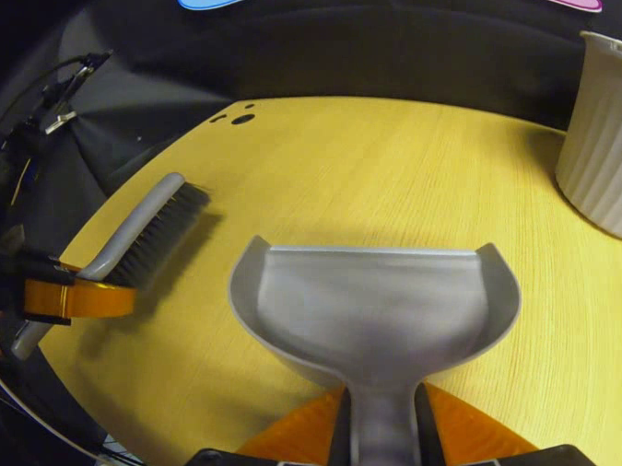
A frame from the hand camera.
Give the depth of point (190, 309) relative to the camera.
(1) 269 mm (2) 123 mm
1
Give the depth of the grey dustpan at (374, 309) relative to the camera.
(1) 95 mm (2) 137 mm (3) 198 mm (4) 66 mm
3
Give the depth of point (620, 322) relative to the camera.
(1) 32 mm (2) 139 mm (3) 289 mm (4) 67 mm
2
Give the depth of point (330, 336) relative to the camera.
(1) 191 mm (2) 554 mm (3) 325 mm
1
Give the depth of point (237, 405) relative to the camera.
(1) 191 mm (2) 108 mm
1
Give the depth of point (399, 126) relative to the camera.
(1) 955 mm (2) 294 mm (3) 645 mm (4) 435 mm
4
